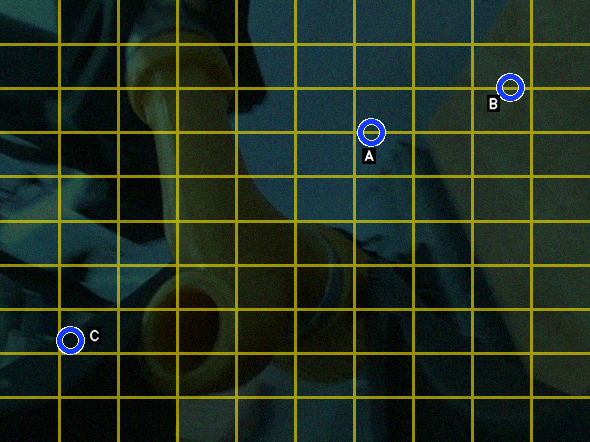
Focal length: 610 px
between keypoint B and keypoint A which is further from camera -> Keypoint A
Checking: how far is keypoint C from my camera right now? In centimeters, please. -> 9.4 centimeters
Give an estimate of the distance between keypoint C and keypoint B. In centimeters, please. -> 58.4 centimeters
